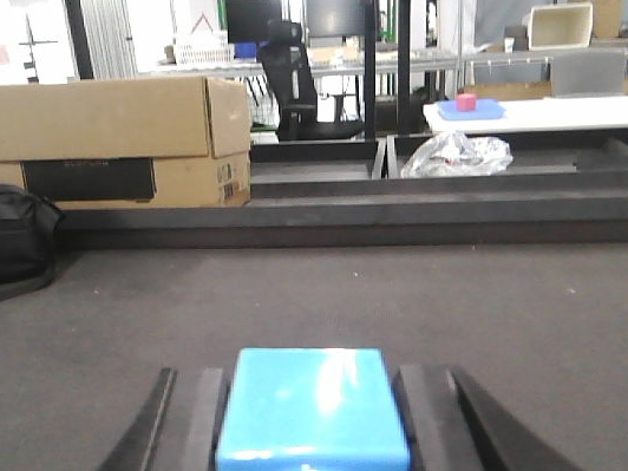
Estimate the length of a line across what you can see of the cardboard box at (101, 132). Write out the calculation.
True size ≈ 21.3 cm
Endpoints: (100, 81), (103, 206)
Size in pixels = sqrt((103 - 100)^2 + (206 - 81)^2) = 125 px
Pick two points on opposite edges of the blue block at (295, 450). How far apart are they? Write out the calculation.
True size ≈ 2.8 cm
Endpoints: (217, 450), (407, 450)
Size in pixels = 407 - 217 = 190 px
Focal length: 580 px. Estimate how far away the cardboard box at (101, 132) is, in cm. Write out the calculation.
Depth = focal length * true size / size in pixels = 580 * 21.3 / 125 = 98.8 cm
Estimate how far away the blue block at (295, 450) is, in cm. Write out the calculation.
Depth = focal length * true size / size in pixels = 580 * 2.8 / 190 = 8.5 cm
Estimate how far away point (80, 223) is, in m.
1.03
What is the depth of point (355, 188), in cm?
119.1
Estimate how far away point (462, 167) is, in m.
1.61
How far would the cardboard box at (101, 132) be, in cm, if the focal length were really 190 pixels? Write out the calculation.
Depth = focal length * true size / size in pixels = 190 * 21.3 / 125 = 32.4 cm
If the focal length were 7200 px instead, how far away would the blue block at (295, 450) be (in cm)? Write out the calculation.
Depth = focal length * true size / size in pixels = 7200 * 2.8 / 190 = 106.1 cm
